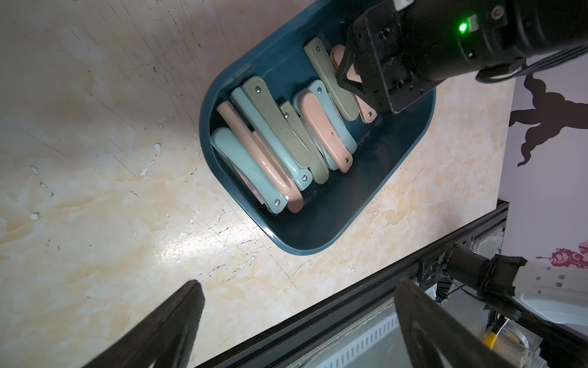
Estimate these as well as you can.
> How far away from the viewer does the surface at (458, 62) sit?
About 12.5 cm
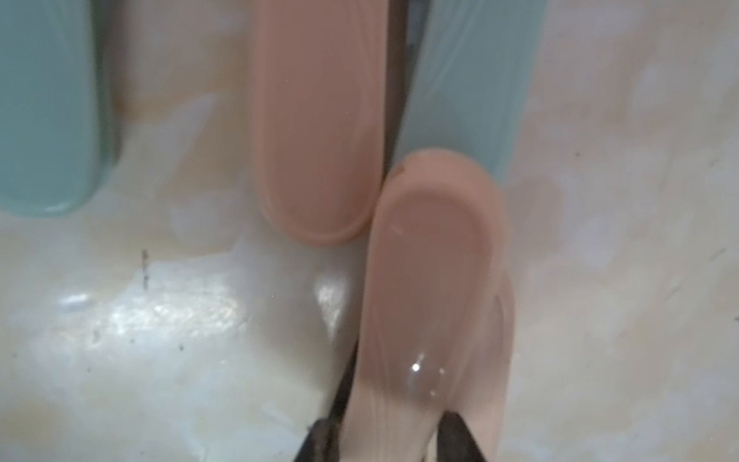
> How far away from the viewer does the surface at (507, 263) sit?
About 9.8 cm
